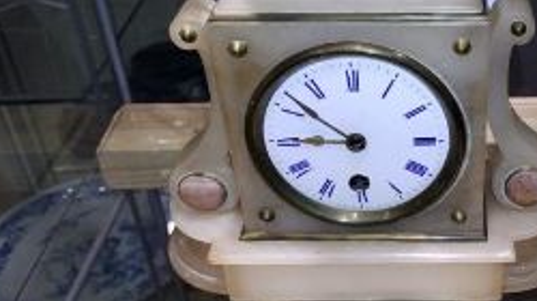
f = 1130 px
Input: I'd like to know the width of the brass bezel @ (340, 213). In centimeters, please. Round it. Say it as you would aloud.
Output: eleven centimetres
Input: How far back from the lens is the clock base molding @ (381, 267) in centimeters? Round it. Say it as you would aloud.
Output: fifty-seven centimetres
Input: How far away from the viewer does the alabaster clock body @ (364, 138) sit in centimeters? Round it. Say it as you would aloud.
Output: fifty-four centimetres
Input: I want to know how far the brass bezel @ (340, 213) is from the camera. In centimeters, please. Round it. Say it as you would aloud.
Output: fifty-six centimetres
